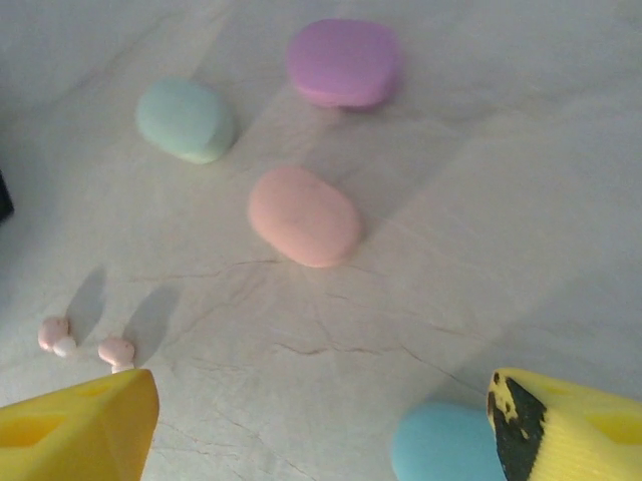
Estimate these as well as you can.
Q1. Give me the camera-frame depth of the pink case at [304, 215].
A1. Depth: 19.2 cm.

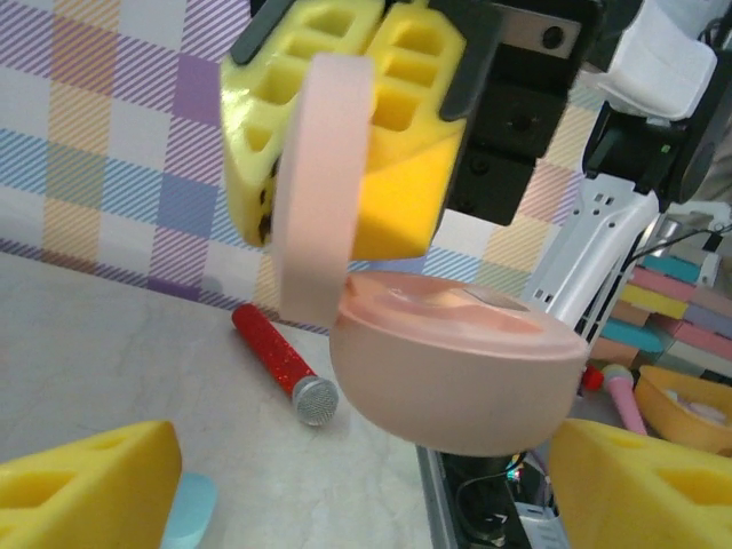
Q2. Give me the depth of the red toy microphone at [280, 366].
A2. Depth: 52.8 cm.

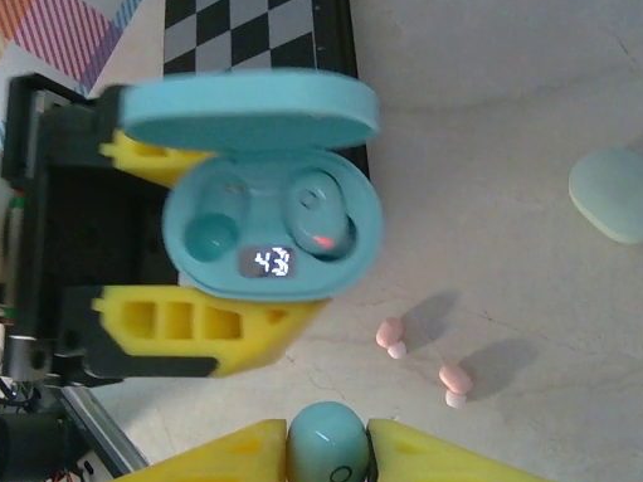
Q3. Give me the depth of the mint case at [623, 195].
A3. Depth: 27.5 cm.

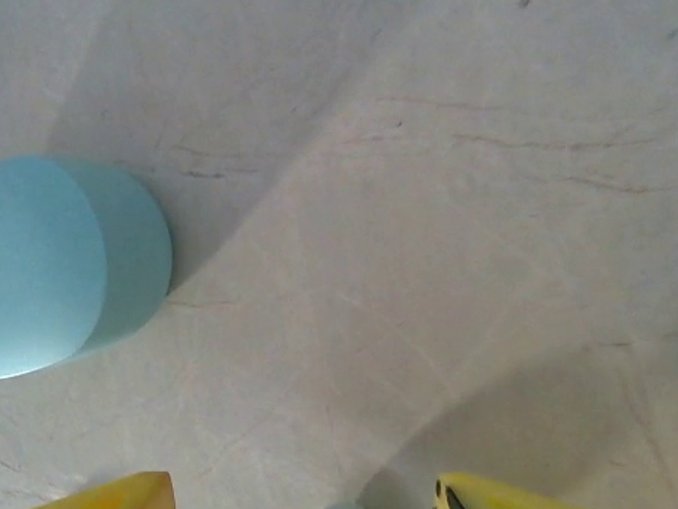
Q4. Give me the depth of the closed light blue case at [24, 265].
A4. Depth: 10.4 cm.

